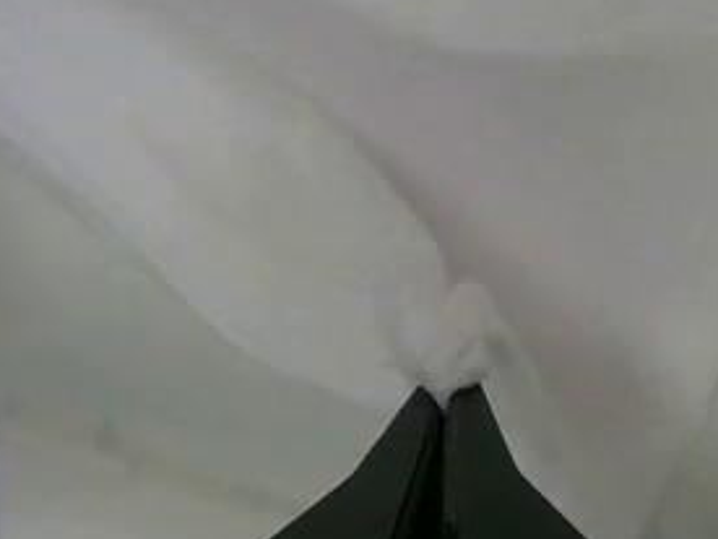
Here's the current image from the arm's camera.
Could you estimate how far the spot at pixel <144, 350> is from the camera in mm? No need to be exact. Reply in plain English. I'd estimate 381 mm.
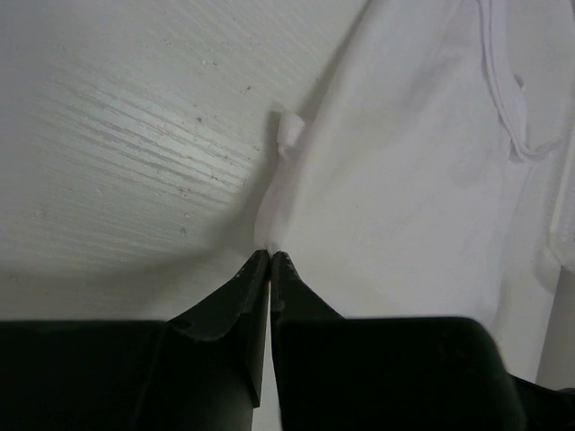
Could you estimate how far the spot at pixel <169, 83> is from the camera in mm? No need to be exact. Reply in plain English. I'd estimate 133 mm.
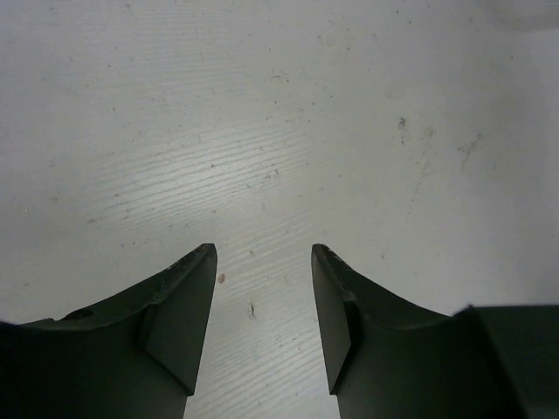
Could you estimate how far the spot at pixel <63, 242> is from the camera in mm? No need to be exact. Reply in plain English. I'd estimate 173 mm.
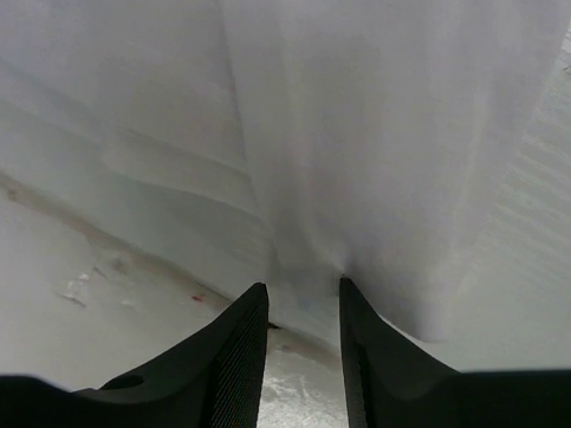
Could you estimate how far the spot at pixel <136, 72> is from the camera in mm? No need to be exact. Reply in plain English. I'd estimate 137 mm.
